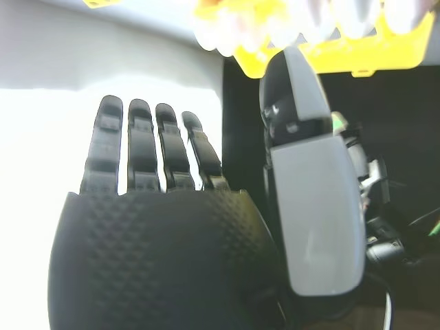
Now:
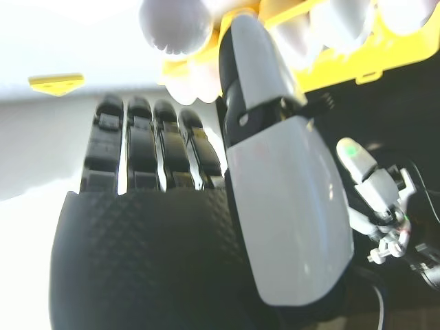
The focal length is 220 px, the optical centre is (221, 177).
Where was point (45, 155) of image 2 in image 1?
[57, 61]
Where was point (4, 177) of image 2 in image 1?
[14, 67]
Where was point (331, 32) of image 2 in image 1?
[344, 11]
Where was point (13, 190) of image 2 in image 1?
[20, 83]
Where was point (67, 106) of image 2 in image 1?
[89, 23]
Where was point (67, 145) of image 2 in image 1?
[80, 59]
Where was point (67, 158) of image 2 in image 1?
[77, 71]
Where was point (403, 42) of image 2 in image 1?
[396, 47]
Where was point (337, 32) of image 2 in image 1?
[348, 12]
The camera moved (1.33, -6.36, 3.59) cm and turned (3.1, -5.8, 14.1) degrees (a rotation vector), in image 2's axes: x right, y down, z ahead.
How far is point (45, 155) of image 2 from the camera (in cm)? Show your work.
Match in image 1: (57, 61)
Lens distortion: too large to triangulate
Depth ≈ 31.1 cm
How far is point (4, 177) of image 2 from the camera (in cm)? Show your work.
Match in image 1: (14, 67)
Lens distortion: too large to triangulate
Depth ≈ 27.6 cm
